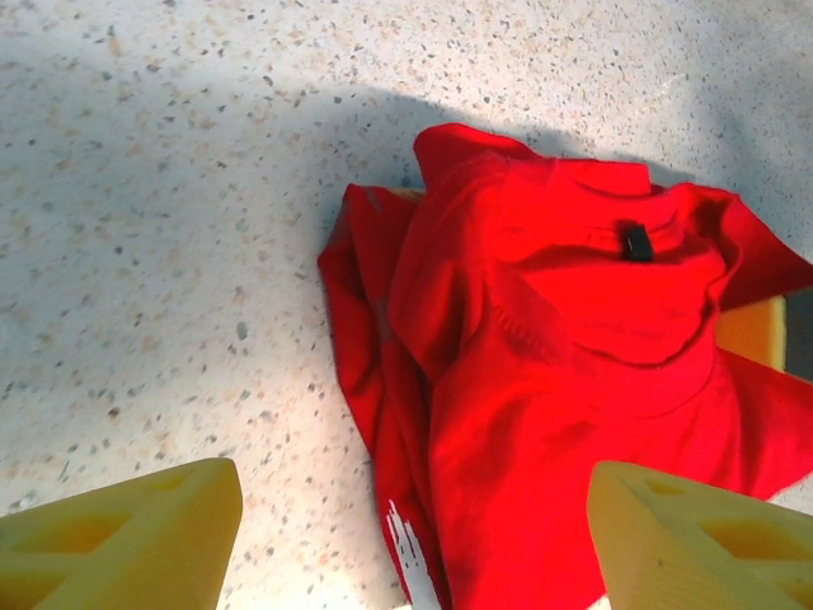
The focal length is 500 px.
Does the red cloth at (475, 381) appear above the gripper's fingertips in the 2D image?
Yes

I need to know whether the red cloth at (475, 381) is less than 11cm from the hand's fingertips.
Yes

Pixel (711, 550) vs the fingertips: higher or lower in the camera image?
Lower

